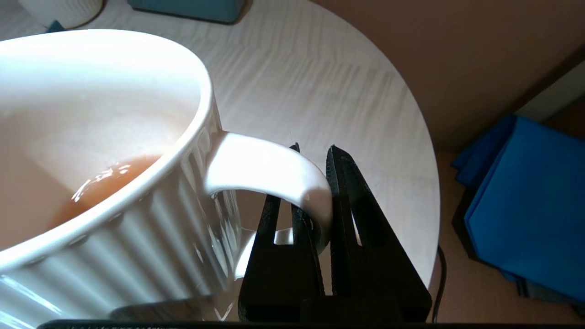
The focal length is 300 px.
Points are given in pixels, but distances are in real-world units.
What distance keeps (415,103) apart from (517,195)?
0.283 m

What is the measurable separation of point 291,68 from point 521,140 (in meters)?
0.389

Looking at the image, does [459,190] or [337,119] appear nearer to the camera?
[337,119]

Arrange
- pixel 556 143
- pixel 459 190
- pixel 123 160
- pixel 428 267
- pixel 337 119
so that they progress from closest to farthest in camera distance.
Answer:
pixel 123 160
pixel 428 267
pixel 337 119
pixel 556 143
pixel 459 190

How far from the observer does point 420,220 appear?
0.267 metres

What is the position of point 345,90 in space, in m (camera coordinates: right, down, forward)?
(0.063, -0.088, 0.344)

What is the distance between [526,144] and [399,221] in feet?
1.146

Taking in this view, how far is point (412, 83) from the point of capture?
1.845 feet

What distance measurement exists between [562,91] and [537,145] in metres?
0.096

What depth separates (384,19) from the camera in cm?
45.7

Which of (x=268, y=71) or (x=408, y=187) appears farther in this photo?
(x=268, y=71)

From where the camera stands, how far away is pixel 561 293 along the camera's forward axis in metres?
0.475

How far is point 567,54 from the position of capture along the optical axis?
1.425 feet

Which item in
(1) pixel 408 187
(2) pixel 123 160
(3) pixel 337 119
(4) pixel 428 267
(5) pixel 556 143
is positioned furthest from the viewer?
(5) pixel 556 143

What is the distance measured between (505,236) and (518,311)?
0.141 meters

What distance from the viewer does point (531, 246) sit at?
47.1cm

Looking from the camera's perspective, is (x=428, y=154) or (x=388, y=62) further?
(x=388, y=62)

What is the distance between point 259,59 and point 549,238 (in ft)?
1.745

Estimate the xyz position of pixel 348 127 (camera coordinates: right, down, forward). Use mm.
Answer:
(61, -42, 319)

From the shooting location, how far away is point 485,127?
24.47 inches

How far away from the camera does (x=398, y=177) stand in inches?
11.35

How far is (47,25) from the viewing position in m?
0.388

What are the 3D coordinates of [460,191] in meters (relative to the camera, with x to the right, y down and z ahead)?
(0.343, 0.054, 0.592)
